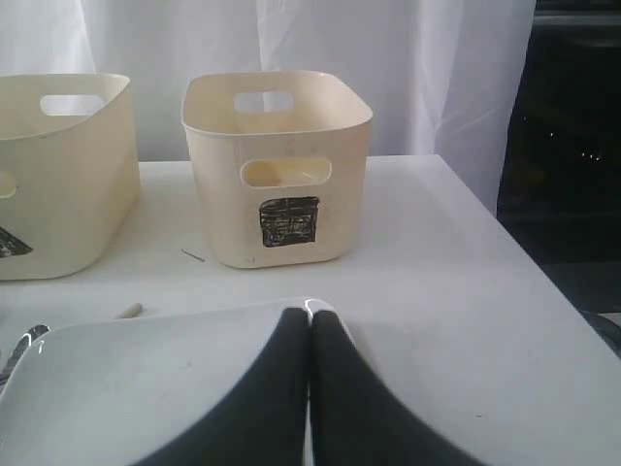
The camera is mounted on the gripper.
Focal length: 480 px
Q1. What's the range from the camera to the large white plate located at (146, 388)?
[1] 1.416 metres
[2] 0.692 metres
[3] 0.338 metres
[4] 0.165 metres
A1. [3]

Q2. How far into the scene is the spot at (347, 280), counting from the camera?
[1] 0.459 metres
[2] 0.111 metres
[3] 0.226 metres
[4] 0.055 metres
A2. [1]

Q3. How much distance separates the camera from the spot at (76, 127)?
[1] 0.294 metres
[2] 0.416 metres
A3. [2]

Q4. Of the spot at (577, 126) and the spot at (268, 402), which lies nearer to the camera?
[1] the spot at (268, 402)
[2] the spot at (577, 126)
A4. [1]

